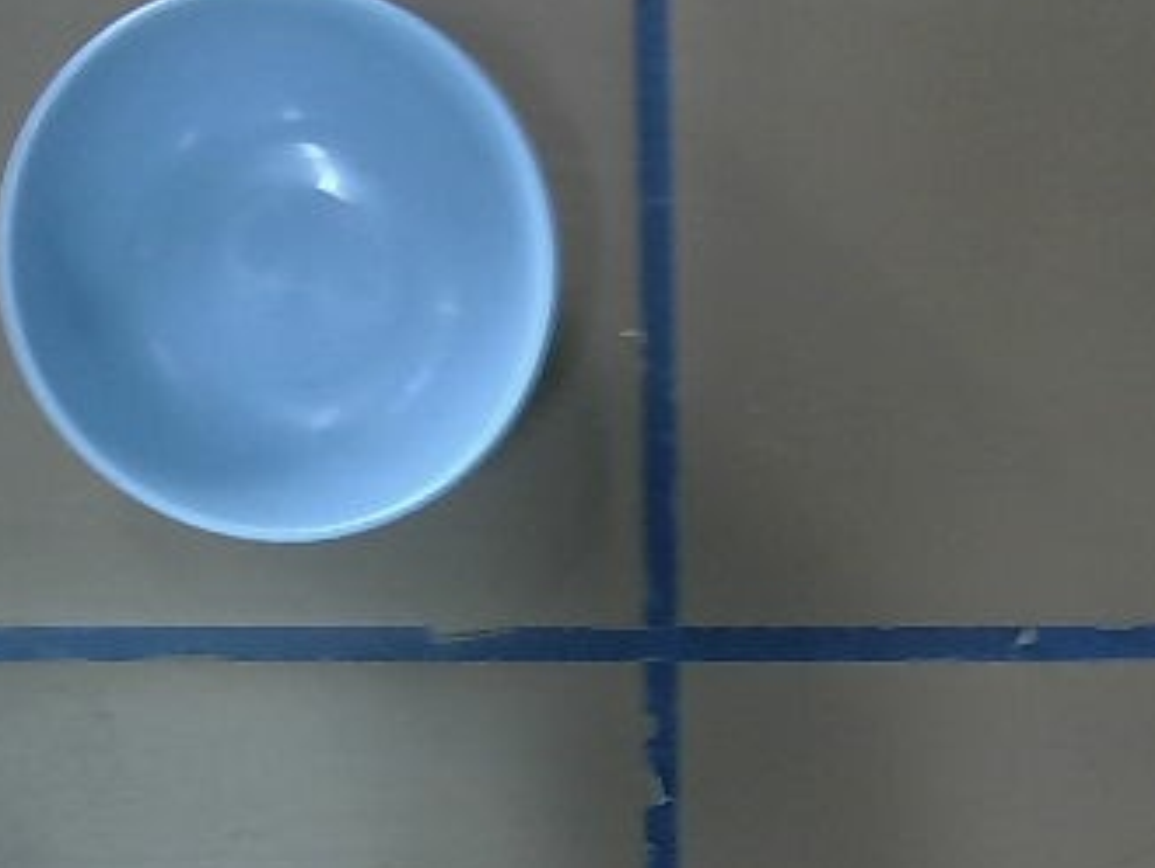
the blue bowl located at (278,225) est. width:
136 millimetres
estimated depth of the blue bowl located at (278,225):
436 millimetres
